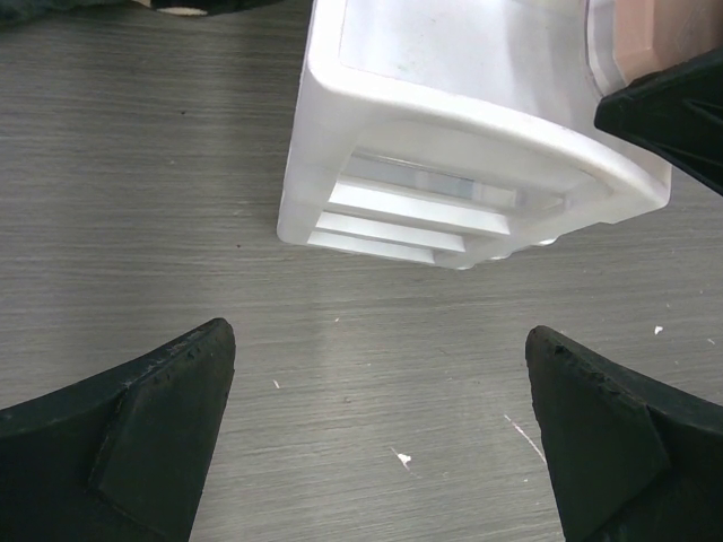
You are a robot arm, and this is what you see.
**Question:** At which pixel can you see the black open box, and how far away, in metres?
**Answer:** No black open box in view.

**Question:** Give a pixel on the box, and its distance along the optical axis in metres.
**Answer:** (x=449, y=124), 0.161 meters

